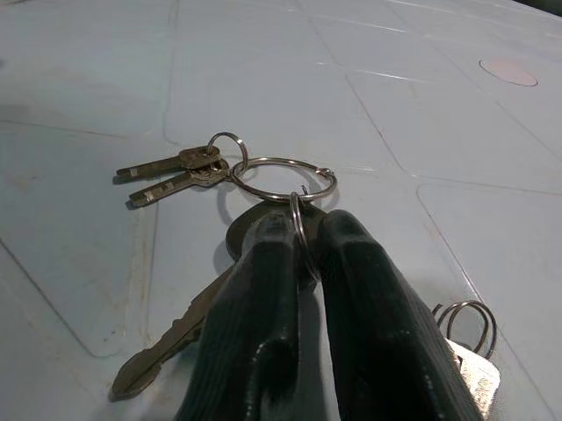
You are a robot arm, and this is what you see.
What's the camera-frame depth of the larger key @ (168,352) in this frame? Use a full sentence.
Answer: The camera is separated from the larger key @ (168,352) by 91 mm.
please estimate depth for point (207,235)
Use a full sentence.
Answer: In camera coordinates, point (207,235) has a depth of 121 mm.
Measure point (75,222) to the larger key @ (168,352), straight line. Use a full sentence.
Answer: Measured point to point, point (75,222) and the larger key @ (168,352) are 56 mm apart.
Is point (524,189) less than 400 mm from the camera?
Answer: Yes.
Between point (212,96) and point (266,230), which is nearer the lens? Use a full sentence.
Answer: Checking point (266,230) against point (212,96), the one with less depth is point (266,230).
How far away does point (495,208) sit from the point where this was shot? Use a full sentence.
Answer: Point (495,208) lies at roughly 161 mm from the camera.
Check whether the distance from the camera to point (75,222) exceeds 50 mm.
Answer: Yes.
